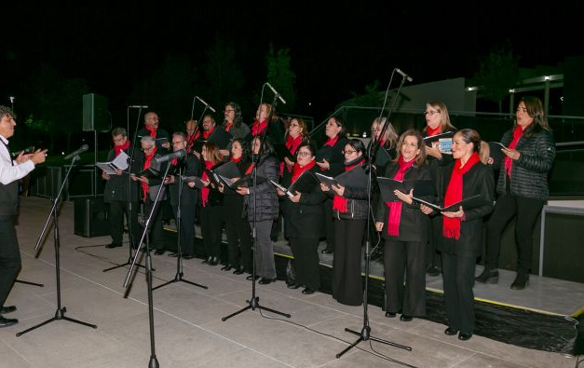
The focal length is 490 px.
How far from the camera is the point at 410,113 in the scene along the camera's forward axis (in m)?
11.1

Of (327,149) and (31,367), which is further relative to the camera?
(327,149)

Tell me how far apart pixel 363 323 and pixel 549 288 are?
1.84 meters

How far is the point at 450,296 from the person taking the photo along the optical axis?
4.20 m

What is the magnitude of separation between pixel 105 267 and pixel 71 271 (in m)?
0.43

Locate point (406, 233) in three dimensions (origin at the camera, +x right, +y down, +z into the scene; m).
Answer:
(1.02, 0.44, 4.37)

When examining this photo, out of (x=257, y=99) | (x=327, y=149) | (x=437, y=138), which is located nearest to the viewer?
(x=437, y=138)

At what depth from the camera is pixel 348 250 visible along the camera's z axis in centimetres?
494

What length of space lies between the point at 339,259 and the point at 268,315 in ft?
3.00

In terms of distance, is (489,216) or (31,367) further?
(489,216)

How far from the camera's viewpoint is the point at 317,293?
5.47m

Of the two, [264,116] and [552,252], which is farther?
[264,116]

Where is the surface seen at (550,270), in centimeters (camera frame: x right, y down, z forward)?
(273, 91, 522)

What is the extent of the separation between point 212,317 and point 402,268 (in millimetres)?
1862

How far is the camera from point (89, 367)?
355cm

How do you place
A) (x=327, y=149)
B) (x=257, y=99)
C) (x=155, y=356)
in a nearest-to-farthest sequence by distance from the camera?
(x=155, y=356), (x=327, y=149), (x=257, y=99)

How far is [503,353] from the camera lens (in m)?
3.92

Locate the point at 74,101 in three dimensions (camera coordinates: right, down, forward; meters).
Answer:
(-17.34, -6.62, 38.84)

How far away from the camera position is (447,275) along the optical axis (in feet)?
13.8

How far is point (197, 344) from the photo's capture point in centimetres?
400

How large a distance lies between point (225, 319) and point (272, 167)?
1.81 metres

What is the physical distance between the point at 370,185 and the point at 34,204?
39.1ft

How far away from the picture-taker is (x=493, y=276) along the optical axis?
4870 millimetres
